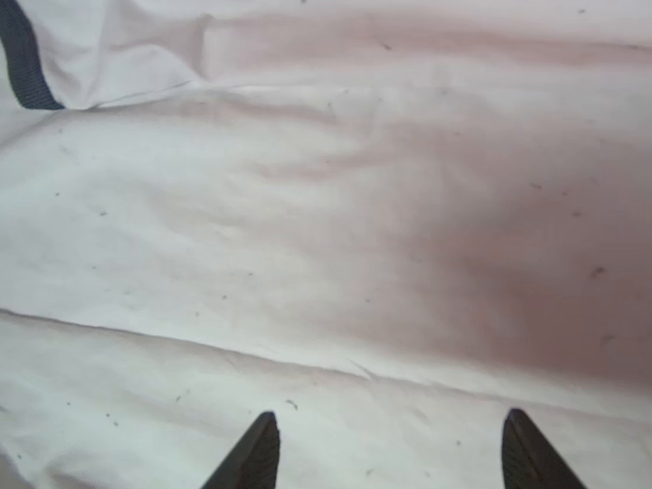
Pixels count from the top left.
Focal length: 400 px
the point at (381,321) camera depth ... 177 millimetres
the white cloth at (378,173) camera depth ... 174 millimetres
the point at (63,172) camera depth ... 232 millimetres
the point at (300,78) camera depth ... 182 millimetres
